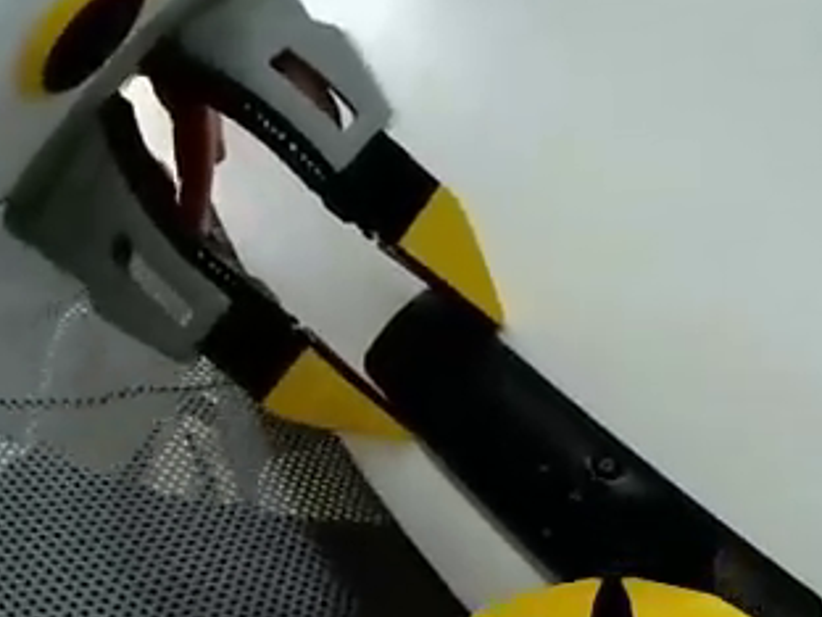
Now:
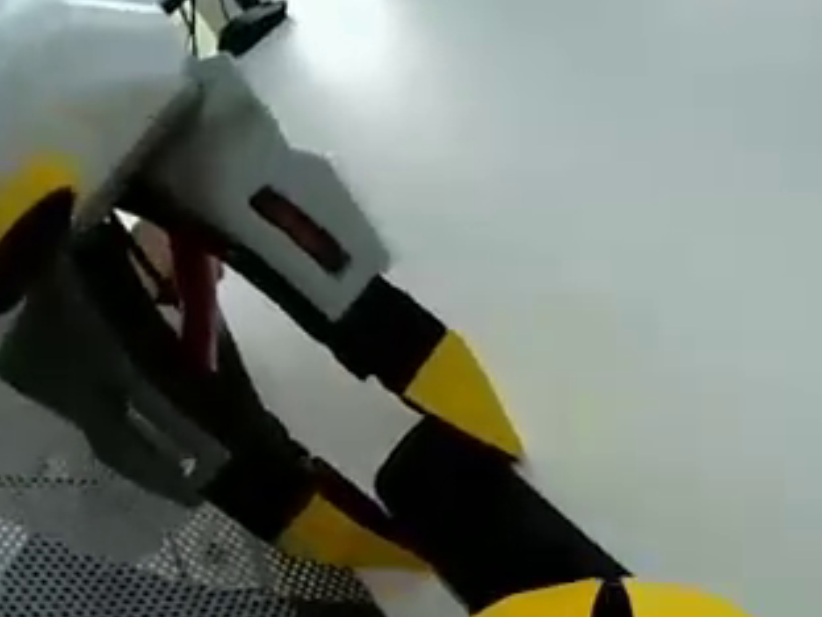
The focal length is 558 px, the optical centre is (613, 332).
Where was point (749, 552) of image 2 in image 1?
[729, 414]
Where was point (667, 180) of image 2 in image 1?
[654, 78]
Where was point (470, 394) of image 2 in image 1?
[459, 251]
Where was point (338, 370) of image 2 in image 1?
[330, 259]
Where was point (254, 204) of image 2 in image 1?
[274, 64]
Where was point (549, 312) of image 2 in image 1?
[537, 194]
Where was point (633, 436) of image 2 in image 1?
[617, 303]
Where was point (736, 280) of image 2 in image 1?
[717, 165]
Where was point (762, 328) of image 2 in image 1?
[742, 206]
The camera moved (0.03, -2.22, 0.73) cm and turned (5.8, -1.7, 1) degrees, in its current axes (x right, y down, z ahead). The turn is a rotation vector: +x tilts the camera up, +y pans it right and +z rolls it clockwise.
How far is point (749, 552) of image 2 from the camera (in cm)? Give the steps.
In image 1: (729, 414)
Lens distortion: too large to triangulate
Depth by eye ≈ 13.8 cm
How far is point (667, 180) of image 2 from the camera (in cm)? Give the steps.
In image 1: (654, 78)
Lens distortion: too large to triangulate
Depth by eye ≈ 20.5 cm
